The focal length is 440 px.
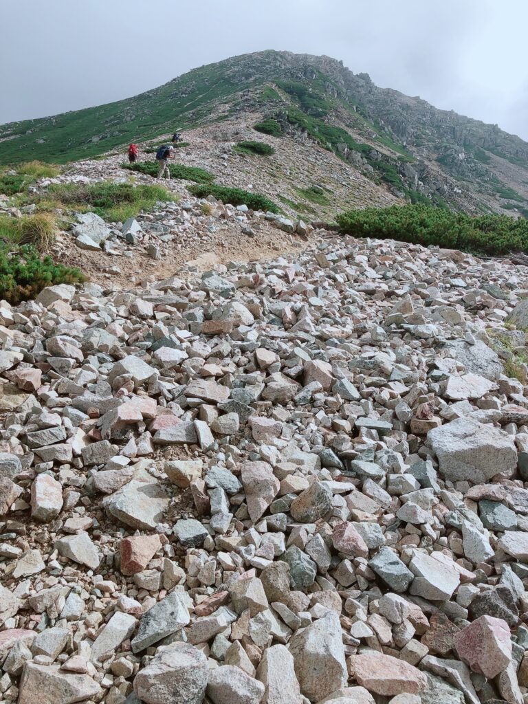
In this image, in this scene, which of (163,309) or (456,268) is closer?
(163,309)

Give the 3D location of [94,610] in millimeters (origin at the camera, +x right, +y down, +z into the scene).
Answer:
(-1017, 1550, 2625)

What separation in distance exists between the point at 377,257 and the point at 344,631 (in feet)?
32.4

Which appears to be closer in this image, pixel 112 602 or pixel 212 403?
pixel 112 602

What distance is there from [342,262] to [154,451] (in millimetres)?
8059

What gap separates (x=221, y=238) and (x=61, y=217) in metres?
3.80

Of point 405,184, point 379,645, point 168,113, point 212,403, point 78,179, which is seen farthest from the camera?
point 168,113

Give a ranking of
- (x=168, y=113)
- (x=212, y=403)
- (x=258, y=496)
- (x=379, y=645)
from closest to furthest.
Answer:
(x=379, y=645), (x=258, y=496), (x=212, y=403), (x=168, y=113)

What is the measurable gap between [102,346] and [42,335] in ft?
2.56

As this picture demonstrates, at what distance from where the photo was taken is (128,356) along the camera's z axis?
17.0ft

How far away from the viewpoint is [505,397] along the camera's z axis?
5332 millimetres

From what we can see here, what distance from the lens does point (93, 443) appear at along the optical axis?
3838mm

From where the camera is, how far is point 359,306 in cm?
806

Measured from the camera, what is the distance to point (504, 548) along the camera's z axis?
3.27m

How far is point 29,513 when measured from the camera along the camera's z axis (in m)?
3.21

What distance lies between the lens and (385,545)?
126 inches

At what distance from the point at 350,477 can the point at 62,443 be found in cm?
253

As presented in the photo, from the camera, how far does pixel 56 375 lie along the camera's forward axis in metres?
4.77

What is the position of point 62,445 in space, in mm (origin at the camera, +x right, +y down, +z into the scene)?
(-1695, 791, 3686)

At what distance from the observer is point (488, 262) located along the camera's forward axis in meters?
12.3

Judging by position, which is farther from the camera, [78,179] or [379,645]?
[78,179]

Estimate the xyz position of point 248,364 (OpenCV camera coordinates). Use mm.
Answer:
(-193, 159, 5461)

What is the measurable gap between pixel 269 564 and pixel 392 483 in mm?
1429
